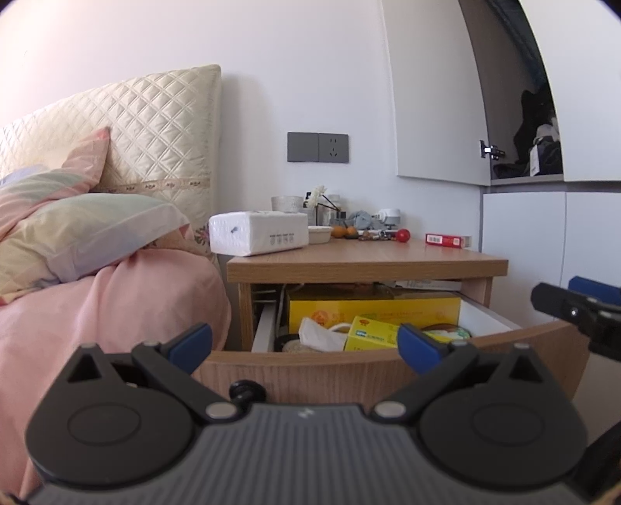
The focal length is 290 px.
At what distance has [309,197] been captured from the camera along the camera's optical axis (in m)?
0.69

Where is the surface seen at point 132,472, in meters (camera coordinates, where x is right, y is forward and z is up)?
(-0.032, 0.034, -0.039)

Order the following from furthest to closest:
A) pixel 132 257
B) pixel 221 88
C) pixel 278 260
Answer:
pixel 221 88 > pixel 132 257 > pixel 278 260

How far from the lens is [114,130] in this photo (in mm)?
549

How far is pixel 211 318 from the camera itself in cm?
45.9

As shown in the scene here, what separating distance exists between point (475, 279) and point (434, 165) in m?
0.50

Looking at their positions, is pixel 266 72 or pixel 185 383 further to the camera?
pixel 266 72

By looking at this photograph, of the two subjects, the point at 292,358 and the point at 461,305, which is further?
the point at 461,305

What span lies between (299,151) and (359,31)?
1.538 feet

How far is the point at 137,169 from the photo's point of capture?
1.861 feet

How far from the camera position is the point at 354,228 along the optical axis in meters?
0.67

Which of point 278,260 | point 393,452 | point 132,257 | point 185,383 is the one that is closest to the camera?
point 393,452

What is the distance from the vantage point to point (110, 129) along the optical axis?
54.7 cm

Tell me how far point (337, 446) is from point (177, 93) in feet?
2.48

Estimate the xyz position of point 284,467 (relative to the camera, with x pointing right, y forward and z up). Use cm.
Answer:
(-0.4, 4.2, -3.8)

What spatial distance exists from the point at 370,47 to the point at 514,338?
0.89 metres

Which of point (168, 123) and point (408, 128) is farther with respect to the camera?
point (408, 128)

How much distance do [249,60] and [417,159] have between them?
570 millimetres

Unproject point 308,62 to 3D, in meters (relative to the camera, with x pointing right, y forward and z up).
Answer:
(-0.002, 0.698, 0.571)

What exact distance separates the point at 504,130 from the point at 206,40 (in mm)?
1024

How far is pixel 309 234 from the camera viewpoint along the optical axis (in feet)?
1.70

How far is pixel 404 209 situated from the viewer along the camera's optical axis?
0.80 m

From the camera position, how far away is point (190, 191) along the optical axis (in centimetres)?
59.9
